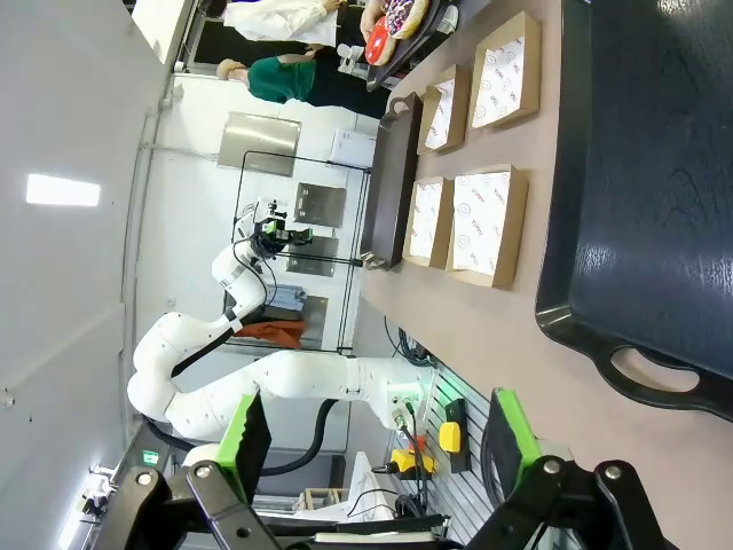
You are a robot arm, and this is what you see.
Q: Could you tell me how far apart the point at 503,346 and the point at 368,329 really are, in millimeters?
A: The distance is about 3644 millimeters.
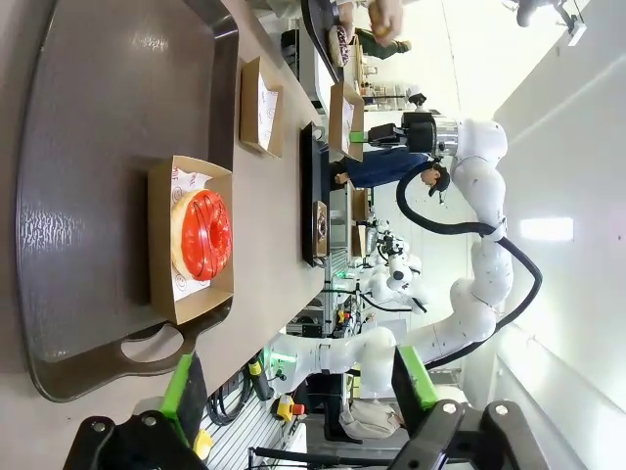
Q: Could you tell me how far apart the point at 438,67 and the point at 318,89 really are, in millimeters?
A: The distance is about 3408 millimeters.
